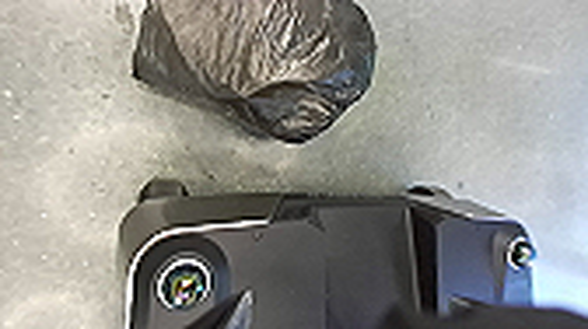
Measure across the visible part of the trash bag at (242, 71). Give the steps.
Real size ≈ 34.6 cm
Edges: (134, 71), (369, 71)
Size in the image = 369 - 134 = 235 px
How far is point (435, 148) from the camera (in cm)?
86.4
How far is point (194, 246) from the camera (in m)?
0.346
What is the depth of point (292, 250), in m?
0.403
